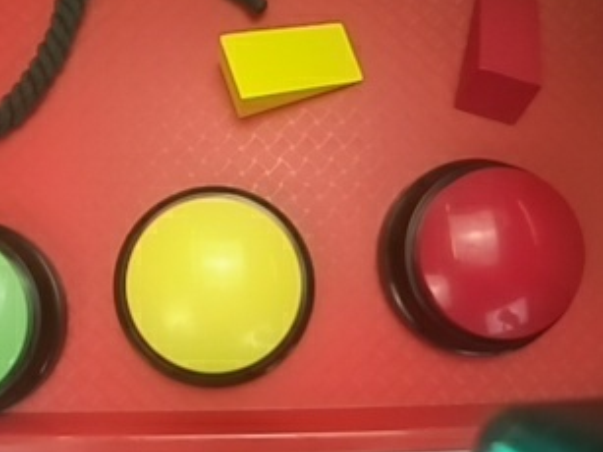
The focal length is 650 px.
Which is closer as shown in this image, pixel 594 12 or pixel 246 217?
pixel 246 217

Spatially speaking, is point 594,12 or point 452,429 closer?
point 452,429

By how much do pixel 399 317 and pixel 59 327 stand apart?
15.1 centimetres

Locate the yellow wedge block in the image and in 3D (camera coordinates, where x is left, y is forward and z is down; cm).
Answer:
(291, 65), at (0.4, 29.3, -7.1)

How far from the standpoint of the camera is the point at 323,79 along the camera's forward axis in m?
0.298

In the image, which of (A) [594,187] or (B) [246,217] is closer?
(B) [246,217]

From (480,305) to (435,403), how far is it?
2.17 inches

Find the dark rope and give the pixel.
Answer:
(59, 24)

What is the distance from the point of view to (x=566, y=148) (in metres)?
0.319

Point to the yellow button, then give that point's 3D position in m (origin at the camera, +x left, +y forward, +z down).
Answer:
(215, 283), at (0.034, 0.255, 0.023)

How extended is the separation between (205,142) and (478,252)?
0.129 m

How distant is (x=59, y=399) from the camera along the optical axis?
275 mm

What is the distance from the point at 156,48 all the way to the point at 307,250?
11.8 cm

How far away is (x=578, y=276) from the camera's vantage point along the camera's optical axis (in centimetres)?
27.8

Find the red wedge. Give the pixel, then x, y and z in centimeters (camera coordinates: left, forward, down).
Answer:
(501, 54), at (-8.9, 29.9, -7.6)

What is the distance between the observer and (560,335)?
0.306 metres

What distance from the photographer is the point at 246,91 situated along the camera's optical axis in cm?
28.2

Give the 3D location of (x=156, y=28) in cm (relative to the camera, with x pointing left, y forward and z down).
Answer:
(6.8, 30.5, -9.3)

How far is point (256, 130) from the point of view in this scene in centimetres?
30.2

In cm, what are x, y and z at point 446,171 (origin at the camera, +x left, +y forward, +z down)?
(-6.4, 29.4, -2.4)

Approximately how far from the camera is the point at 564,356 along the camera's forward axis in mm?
305
